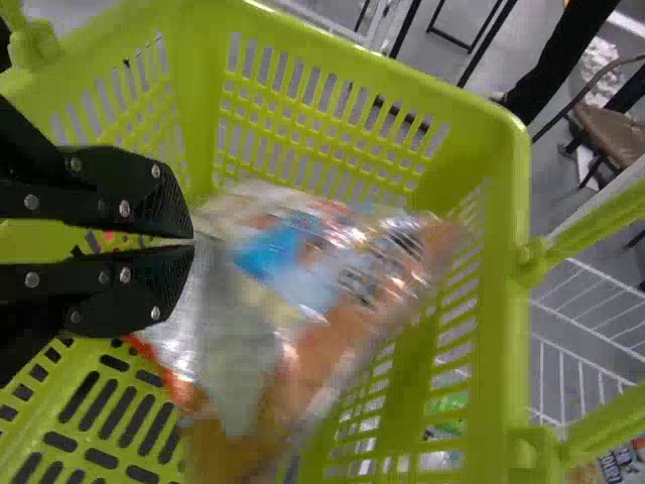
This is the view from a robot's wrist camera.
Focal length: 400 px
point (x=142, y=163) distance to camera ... 5.3 in.
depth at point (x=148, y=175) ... 5.4 in.
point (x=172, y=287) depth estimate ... 6.0 in.
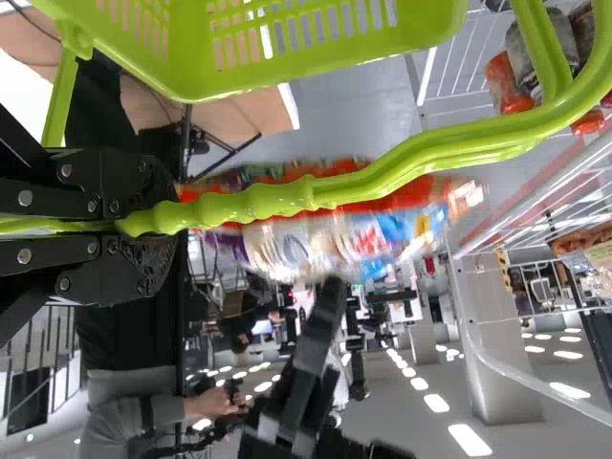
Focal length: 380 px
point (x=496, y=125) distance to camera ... 5.6 in.
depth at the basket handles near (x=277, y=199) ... 5.9 in.
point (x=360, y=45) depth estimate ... 13.3 in.
